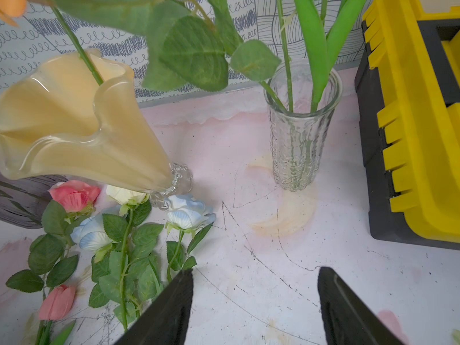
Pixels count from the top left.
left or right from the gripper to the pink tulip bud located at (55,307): left
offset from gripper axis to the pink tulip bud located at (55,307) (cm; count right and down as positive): (-30.7, 22.5)
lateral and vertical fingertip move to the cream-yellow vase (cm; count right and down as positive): (-23.3, -2.5)
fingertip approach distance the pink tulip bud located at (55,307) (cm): 11.3
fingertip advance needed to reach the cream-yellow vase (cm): 17.1
